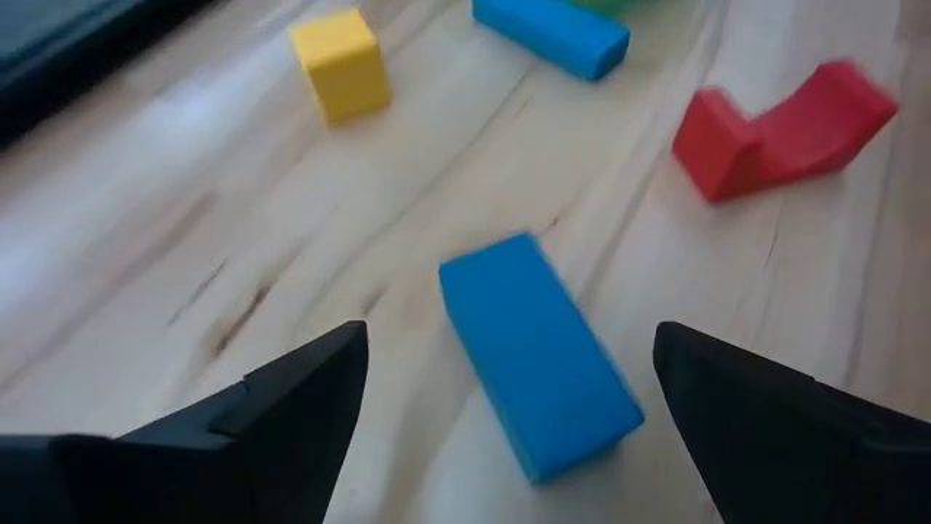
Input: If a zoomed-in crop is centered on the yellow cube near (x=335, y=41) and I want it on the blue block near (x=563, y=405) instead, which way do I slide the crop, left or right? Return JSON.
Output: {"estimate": "right"}
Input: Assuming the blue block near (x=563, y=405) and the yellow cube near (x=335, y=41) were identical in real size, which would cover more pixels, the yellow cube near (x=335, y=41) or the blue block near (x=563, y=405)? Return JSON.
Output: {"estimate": "the blue block"}
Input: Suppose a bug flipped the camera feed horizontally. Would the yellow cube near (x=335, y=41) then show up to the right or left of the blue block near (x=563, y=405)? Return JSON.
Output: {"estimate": "right"}
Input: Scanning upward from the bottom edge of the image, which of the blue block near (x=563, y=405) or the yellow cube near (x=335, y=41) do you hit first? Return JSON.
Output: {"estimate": "the blue block"}
